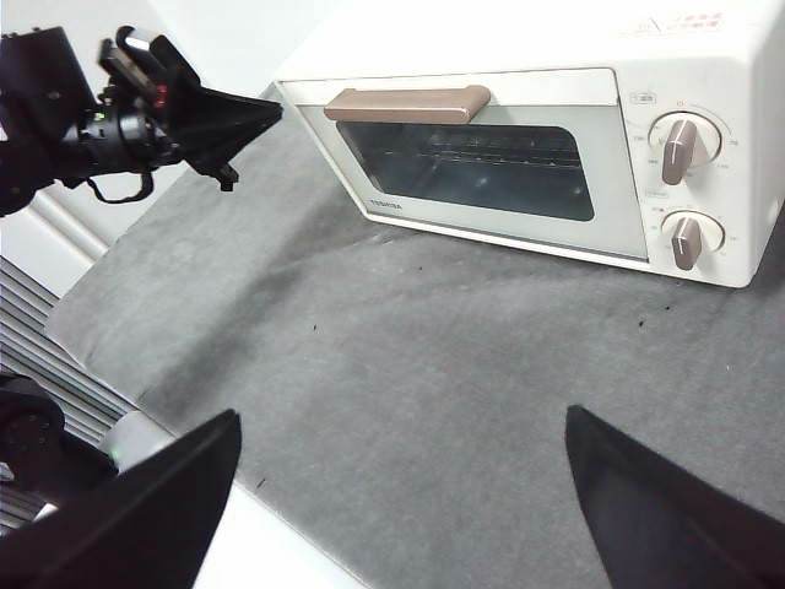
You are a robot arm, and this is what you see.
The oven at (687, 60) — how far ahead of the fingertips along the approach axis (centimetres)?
18.7 cm.

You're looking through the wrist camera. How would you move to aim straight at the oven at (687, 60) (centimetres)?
The offset is 13.7 cm right and 8.0 cm up.

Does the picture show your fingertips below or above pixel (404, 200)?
In the picture, the fingertips are below pixel (404, 200).

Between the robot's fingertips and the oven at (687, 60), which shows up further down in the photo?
In the photo, the robot's fingertips appear further down.

